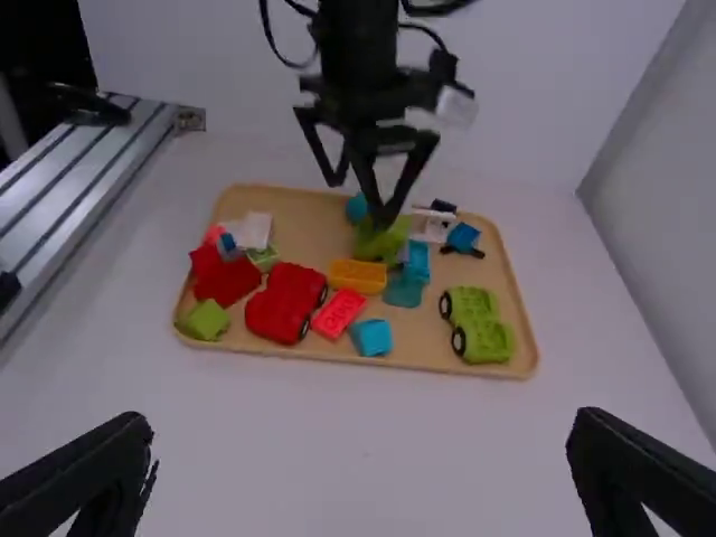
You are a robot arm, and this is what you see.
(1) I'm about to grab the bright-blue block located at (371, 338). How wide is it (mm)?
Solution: 39 mm
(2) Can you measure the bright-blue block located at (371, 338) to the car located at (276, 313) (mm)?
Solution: 96 mm
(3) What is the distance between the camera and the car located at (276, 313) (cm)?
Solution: 42.8 cm
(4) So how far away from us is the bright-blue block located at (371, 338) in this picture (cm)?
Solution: 42.9 cm
